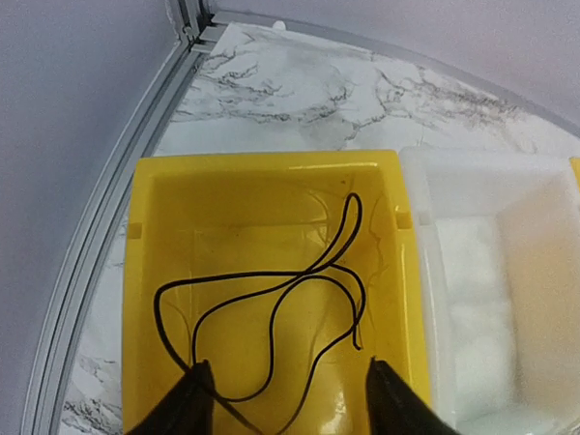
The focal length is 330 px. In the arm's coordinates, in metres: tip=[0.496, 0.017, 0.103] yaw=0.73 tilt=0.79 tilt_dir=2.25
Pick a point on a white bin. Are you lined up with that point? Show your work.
White bin: pixel (504, 232)
Where the gripper would land if lowered straight down: (284, 354)
Gap right in the picture: about 0.163 m
Gap up in the picture: about 0.071 m
Picture right, in the arm's axes = (cos(yaw), sin(yaw)) = (cos(0.73), sin(0.73)) = (0.745, 0.667)
Picture up, in the arm's axes = (-sin(yaw), cos(yaw)) = (-0.667, 0.745)
Move = gap right * picture right + gap up * picture up = 0.163 * (0.745, 0.667) + 0.071 * (-0.667, 0.745) = (0.074, 0.162) m
Target = tip + move = (0.496, 0.017) + (0.074, 0.162) = (0.570, 0.179) m
Length of the move = sqrt(0.074^2 + 0.162^2) = 0.178 m
Lined up (within 0.02 m)? 0.178 >= 0.02, so no
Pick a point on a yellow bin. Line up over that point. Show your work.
Yellow bin: pixel (216, 215)
Where the gripper would land if lowered straight down: (284, 354)
Gap right in the picture: about -0.038 m
Gap up in the picture: about 0.079 m
Picture right, in the arm's axes = (cos(yaw), sin(yaw)) = (cos(0.73), sin(0.73)) = (0.745, 0.667)
Picture up, in the arm's axes = (-sin(yaw), cos(yaw)) = (-0.667, 0.745)
Move = gap right * picture right + gap up * picture up = -0.038 * (0.745, 0.667) + 0.079 * (-0.667, 0.745) = (-0.081, 0.034) m
Target = tip + move = (0.496, 0.017) + (-0.081, 0.034) = (0.415, 0.051) m
Length of the move = sqrt((-0.081)^2 + 0.034^2) = 0.088 m
Already lined up (within 0.02 m)? 0.088 >= 0.02, so no
